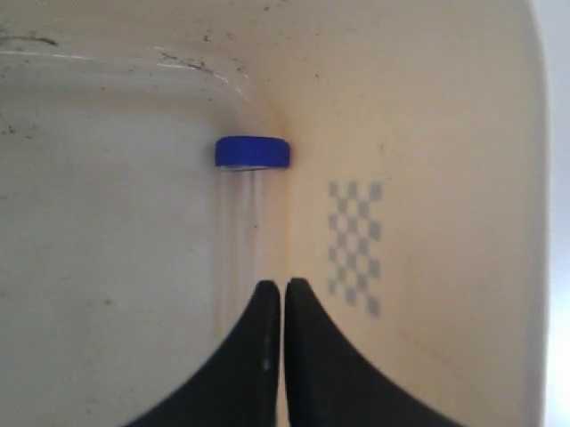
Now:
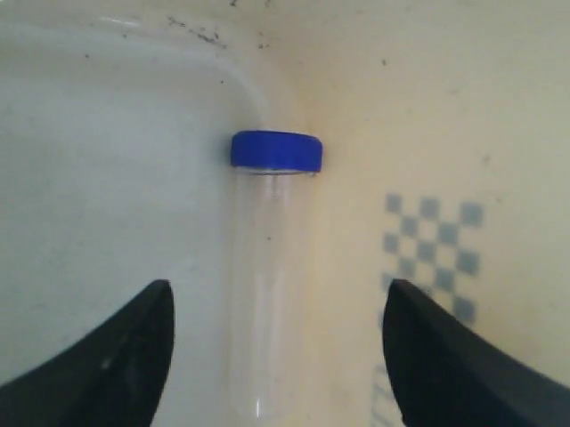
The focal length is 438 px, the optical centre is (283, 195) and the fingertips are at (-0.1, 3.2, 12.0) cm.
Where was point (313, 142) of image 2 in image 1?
[279, 143]
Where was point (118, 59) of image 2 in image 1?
[126, 88]
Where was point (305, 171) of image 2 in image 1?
[272, 166]
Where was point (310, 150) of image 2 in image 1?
[276, 150]
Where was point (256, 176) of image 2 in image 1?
[237, 173]
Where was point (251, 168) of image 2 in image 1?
[231, 167]
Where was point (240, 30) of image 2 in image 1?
[220, 58]
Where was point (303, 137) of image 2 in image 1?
[270, 139]
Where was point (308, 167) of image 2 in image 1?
[275, 164]
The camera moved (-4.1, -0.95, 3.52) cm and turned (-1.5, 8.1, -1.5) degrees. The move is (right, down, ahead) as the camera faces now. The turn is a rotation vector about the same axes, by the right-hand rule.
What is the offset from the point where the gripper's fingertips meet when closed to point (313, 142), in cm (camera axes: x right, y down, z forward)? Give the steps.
Same point in image 1: (279, 143)
Lens distortion: small
Corrected for the turn = (279, 143) rotated by (1.5, -8.1, 1.5) degrees = (218, 130)
Shift in x = 218 - 313 = -95 px
Pixels from centre = 218 - 283 = -65 px
Depth = (focal length * move right - pixels from centre * move ahead) / shift = (438 * (-4.1) - (-65) * 3.52) / (-95) = (-1795.8 - (-228.8)) / (-95) = -1567 / (-95) = 16.5 cm
Right of the camera = (x - centre x) * depth / focal length = (313 - 283) * 16.5 / 438 = 1.1 cm
Down from the camera = (y - centre y) * depth / focal length = (142 - 195) * 16.5 / 438 = -2.0 cm
Offset = (right, down, depth) - fingertips = (1.1, -2.0, 16.5) - (-0.1, 3.2, 12.0) = (1.2, -5.2, 4.5) cm
If I closed now, would that point be between the fingertips? no
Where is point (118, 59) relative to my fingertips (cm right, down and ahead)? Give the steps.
Same point in image 1: (126, 88)
Lens distortion: small
Corrected for the turn = (126, 88) rotated by (1.5, -8.1, 1.5) degrees = (54, 63)
Shift in x = 54 - 118 = -64 px
Pixels from centre = 54 - 283 = -229 px
Depth = (focal length * move right - pixels from centre * move ahead) / shift = (438 * (-4.1) - (-229) * 3.52) / (-64) = (-1795.8 - (-806.08)) / (-64) = -989.72 / (-64) = 15.5 cm
Right of the camera = (x - centre x) * depth / focal length = (118 - 283) * 15.5 / 438 = -5.8 cm
Down from the camera = (y - centre y) * depth / focal length = (59 - 195) * 15.5 / 438 = -4.8 cm
Offset = (right, down, depth) - fingertips = (-5.8, -4.8, 15.5) - (-0.1, 3.2, 12.0) = (-5.7, -8.0, 3.5) cm
If I closed now, would that point be between the fingertips? no
